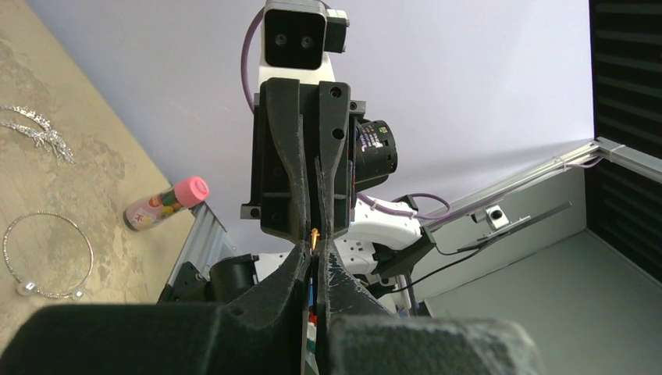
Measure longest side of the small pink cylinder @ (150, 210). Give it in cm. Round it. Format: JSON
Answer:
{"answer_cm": 14}
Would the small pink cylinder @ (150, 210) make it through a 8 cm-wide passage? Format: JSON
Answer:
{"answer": true}
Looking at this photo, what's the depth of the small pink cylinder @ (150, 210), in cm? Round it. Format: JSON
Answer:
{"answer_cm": 52}
